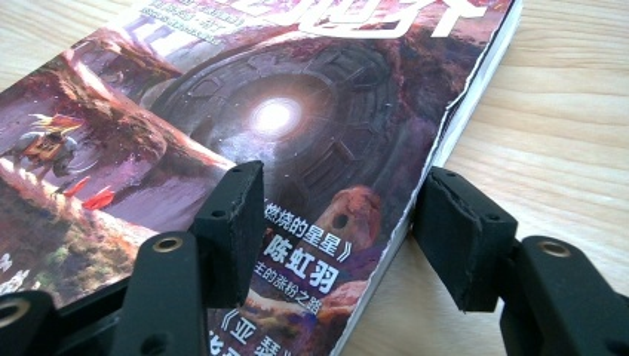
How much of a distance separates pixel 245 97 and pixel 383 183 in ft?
0.220

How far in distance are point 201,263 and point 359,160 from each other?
0.053 meters

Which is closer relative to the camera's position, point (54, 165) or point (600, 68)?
point (54, 165)

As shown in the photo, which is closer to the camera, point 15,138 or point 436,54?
point 436,54

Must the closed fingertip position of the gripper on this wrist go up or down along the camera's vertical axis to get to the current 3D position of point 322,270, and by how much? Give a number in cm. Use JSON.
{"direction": "down", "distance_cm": 1.7}

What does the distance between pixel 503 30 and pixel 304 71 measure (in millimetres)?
78

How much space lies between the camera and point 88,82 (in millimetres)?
155

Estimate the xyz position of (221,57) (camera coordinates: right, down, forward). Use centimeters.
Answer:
(-4.3, -5.6, 14.9)

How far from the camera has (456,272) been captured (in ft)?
0.247

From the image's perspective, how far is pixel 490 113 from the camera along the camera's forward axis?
0.440ft

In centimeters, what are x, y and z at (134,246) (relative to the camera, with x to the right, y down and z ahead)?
(-5.4, 2.1, 9.6)

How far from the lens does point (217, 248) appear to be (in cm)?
6.9

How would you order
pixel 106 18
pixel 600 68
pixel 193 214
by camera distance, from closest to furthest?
pixel 193 214, pixel 600 68, pixel 106 18

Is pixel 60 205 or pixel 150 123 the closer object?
pixel 60 205

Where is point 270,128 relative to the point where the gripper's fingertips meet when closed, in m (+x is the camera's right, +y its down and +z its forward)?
(-0.024, -0.024, 0.000)

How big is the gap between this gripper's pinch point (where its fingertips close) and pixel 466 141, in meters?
0.058

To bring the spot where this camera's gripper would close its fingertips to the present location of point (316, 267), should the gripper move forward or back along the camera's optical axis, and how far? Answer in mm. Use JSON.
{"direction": "back", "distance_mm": 28}

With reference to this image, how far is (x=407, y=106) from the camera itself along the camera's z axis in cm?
10.3

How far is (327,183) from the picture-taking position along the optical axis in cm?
9.5

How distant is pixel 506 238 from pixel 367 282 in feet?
0.107

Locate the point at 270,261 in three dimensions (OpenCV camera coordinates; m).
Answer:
(-0.012, 0.023, 0.088)

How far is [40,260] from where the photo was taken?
0.096m

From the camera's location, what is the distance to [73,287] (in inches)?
3.59

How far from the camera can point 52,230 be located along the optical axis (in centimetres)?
10.1

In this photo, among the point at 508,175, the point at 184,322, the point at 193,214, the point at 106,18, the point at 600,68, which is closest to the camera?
the point at 184,322

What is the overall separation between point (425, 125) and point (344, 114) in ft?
0.084
